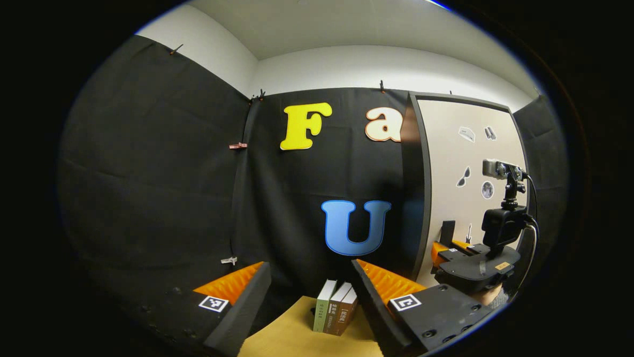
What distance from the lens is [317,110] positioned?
3.072 ft

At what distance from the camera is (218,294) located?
7.2cm

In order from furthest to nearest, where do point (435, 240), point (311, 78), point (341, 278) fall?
point (311, 78) > point (341, 278) > point (435, 240)

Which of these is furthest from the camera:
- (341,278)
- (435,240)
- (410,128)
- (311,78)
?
(311,78)

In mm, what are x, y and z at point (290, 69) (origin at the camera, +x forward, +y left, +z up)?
(1225, 216, 1109)

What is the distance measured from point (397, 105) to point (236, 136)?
3.160 feet

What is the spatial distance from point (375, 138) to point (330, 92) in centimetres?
44.6

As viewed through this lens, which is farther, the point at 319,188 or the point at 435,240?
the point at 319,188

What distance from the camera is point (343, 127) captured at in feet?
2.98

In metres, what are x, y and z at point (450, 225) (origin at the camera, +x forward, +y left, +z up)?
(0.279, -0.295, -0.112)

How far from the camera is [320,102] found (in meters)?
0.95

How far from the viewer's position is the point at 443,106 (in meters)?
0.34

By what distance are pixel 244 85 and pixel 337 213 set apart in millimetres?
1619

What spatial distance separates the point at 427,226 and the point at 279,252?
30.48 inches

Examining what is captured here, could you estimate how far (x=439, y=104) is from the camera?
1.123 ft

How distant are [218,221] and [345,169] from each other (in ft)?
2.33

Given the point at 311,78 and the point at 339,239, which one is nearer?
the point at 339,239

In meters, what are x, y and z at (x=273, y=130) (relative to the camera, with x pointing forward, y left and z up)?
(0.950, 0.252, 0.324)

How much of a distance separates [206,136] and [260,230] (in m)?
0.62

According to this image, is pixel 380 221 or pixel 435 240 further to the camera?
pixel 380 221

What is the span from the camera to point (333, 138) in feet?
2.96

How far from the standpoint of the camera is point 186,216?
531 millimetres

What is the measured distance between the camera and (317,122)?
923 millimetres
